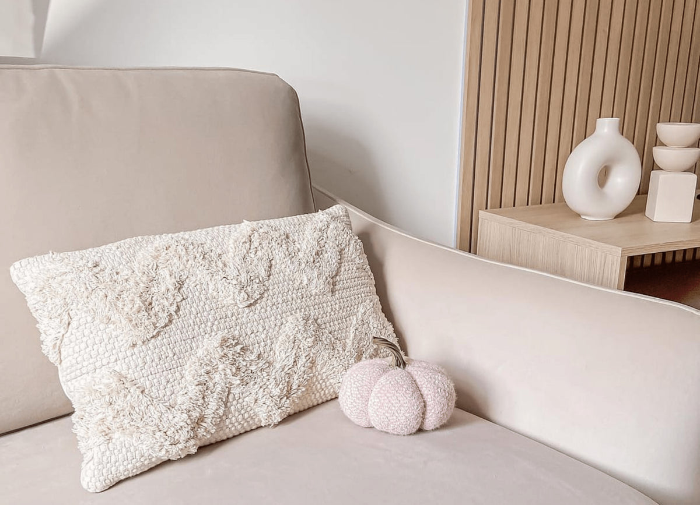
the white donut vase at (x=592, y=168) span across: 0.5 feet
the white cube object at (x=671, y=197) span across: 0.3 feet
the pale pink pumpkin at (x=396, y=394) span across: 0.6 feet
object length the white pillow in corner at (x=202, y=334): 1.6 feet
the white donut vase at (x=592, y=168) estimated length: 0.7 feet
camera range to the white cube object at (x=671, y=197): 7.2 feet
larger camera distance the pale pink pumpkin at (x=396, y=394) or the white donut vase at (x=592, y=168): the white donut vase
